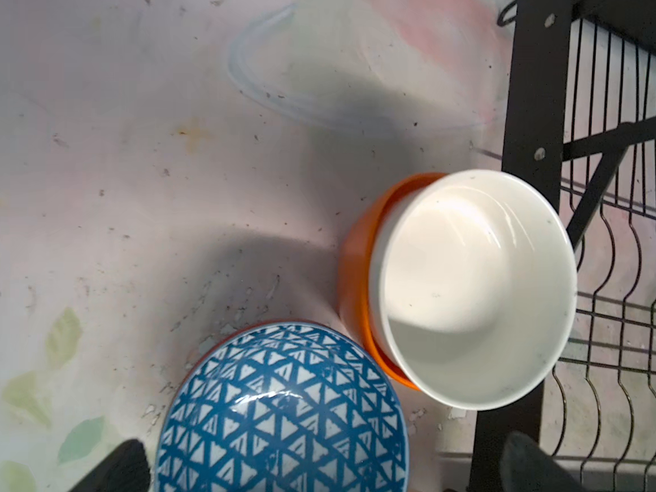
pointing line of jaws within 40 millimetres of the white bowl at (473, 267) nope
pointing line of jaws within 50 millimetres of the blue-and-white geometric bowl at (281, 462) nope
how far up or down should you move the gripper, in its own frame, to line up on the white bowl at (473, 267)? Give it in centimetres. down: 3.5 centimetres
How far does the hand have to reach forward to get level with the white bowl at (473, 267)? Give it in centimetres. 13.0 centimetres
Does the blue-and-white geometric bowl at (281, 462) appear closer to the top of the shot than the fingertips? nope
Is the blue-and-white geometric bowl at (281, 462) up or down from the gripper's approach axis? down
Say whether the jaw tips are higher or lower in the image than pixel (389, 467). higher
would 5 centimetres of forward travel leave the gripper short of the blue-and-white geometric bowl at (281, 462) yep
